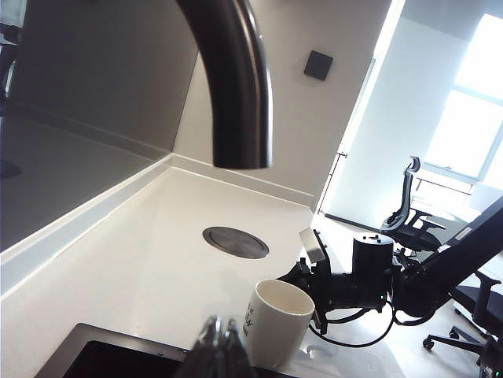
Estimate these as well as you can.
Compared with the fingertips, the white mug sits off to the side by 5.0 centimeters right.
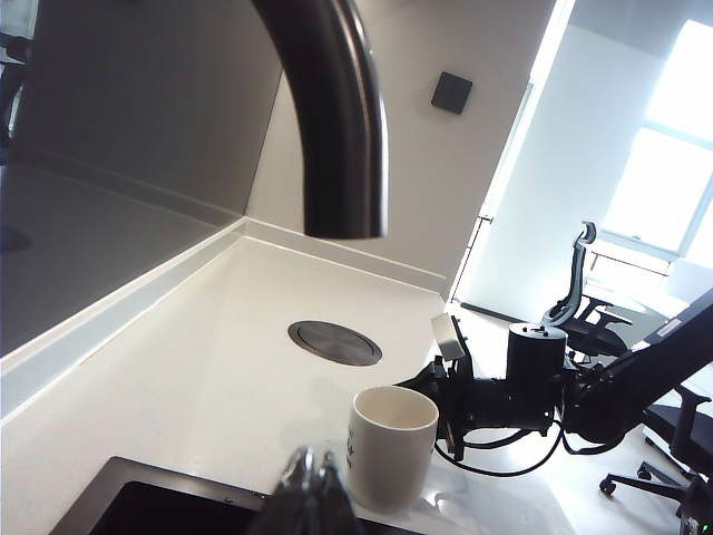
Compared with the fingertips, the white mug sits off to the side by 3.6 centimeters right.
